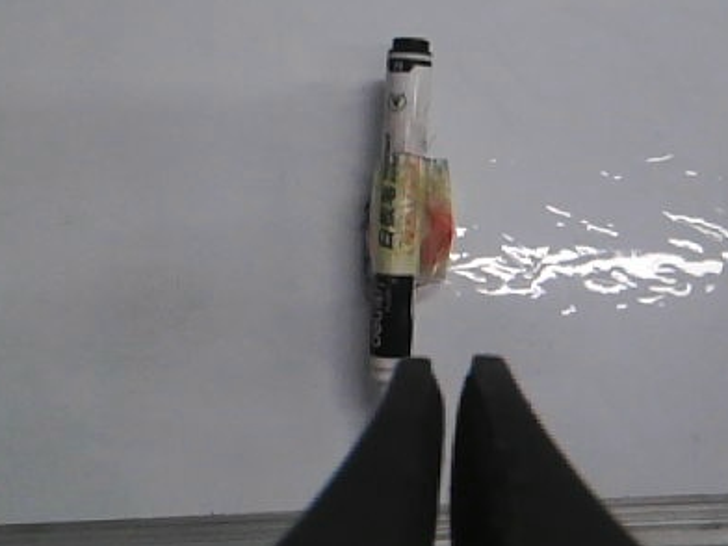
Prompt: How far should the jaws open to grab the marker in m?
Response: 0.016 m.

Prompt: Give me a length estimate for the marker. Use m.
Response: 0.113 m.

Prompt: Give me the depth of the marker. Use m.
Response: 0.300 m.

